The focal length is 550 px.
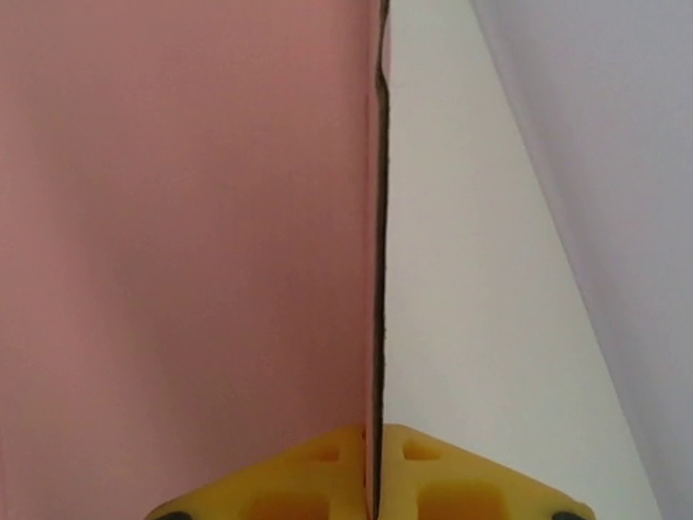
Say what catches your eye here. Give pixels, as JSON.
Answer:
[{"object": "card", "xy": [166, 184]}]

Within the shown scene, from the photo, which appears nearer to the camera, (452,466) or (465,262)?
(452,466)

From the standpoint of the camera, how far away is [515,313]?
394 mm

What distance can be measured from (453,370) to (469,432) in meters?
0.04

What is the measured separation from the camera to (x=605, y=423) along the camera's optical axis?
46.1 centimetres

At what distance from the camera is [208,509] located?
0.217 feet

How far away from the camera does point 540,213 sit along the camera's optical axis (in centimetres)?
45.2

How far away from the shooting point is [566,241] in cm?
48.7

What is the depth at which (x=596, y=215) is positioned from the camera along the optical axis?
479 millimetres

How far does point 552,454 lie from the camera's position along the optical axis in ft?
1.29

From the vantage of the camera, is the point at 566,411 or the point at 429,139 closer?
the point at 429,139

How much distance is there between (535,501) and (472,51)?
0.41 metres

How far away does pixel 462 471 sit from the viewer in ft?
0.24

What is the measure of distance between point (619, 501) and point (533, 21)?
0.41 m

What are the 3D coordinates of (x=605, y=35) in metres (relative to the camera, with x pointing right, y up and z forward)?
(0.206, 0.178, 0.419)

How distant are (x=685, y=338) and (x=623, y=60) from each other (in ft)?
0.81

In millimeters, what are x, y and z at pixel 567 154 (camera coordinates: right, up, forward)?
(195, 93, 474)
